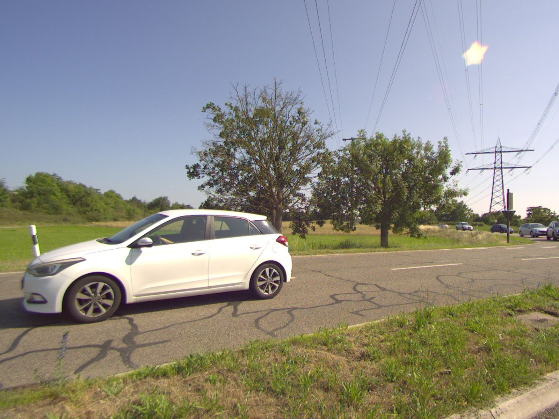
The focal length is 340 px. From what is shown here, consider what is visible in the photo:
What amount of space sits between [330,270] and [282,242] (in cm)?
277

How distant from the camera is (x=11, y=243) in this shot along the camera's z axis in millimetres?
21145

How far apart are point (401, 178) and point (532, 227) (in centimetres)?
2807

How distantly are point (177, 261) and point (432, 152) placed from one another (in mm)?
14577

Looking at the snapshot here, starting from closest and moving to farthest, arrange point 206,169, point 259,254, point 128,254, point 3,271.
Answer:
1. point 128,254
2. point 259,254
3. point 3,271
4. point 206,169

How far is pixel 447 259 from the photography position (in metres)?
10.7

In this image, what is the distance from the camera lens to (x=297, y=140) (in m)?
13.1

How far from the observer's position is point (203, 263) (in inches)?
210

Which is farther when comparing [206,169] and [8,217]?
[8,217]

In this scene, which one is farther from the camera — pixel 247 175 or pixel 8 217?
pixel 8 217

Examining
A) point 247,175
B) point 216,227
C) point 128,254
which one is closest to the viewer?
point 128,254

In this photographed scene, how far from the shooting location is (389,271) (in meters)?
8.50

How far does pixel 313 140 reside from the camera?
543 inches

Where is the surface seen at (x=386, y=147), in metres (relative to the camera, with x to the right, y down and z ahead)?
(5.19, -2.89, 16.42)

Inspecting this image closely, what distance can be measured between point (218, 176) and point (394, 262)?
8773 millimetres

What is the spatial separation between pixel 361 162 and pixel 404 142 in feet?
7.82

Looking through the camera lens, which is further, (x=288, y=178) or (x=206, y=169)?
(x=288, y=178)

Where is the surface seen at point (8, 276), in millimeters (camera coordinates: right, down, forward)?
(-5543, 1323, 7397)

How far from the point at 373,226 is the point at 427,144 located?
16.2ft

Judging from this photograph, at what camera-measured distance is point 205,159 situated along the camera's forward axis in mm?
15378

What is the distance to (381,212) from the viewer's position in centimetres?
1845

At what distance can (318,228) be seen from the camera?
174 feet

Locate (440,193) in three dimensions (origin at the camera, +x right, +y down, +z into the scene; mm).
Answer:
(7817, -765, 16270)
